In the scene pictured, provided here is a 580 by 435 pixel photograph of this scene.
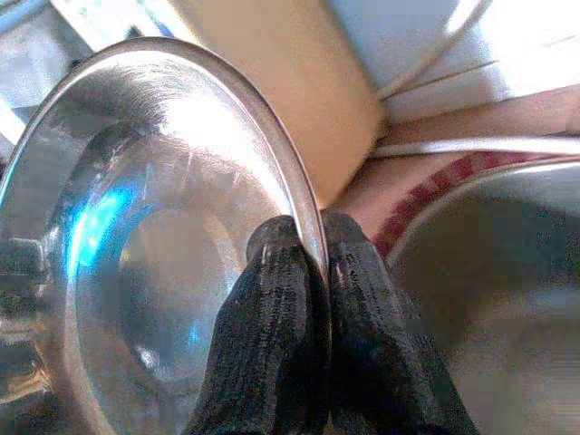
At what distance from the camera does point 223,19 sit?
0.269m

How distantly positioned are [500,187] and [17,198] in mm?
306

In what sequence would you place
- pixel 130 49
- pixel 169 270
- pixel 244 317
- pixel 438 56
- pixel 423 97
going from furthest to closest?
pixel 423 97 > pixel 438 56 > pixel 169 270 > pixel 130 49 > pixel 244 317

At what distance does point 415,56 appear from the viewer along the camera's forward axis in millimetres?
341

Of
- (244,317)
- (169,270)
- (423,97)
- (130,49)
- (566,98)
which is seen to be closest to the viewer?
(244,317)

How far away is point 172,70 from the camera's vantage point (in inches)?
4.57

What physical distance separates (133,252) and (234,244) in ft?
0.204

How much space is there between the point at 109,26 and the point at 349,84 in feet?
0.718

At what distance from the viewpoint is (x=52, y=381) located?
6.33 inches

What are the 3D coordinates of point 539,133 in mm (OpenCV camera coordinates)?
(182, -56, 261)

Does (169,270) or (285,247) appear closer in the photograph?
(285,247)

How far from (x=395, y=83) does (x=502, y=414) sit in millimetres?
309

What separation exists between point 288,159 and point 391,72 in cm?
33.3

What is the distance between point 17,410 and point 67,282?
54 mm

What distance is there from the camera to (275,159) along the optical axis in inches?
3.29

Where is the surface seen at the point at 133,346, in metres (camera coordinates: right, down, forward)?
(-0.067, 0.059, 0.157)

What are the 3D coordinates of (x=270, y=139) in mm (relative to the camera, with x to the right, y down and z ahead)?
(-4, -17, 84)

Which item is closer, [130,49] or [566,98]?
[130,49]

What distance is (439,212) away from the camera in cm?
29.5

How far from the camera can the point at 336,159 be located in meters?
0.330

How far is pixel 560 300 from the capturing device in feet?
0.980

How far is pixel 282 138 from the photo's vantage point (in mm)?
83

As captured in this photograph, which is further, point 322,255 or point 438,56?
point 438,56
